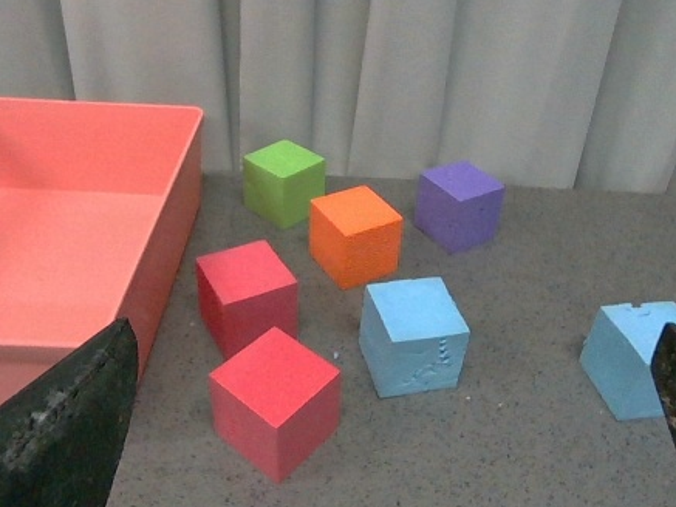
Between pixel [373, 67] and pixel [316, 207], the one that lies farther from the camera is pixel [373, 67].
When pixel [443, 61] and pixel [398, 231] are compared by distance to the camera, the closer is pixel [398, 231].
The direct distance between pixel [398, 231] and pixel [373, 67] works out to 19.9 cm.
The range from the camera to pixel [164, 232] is 48.1 cm.
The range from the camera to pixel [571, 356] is 50.4 cm.
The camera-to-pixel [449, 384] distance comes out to 46.5 cm.
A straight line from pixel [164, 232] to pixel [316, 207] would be 13.8 cm long.
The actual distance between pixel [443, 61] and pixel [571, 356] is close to 32.8 cm.
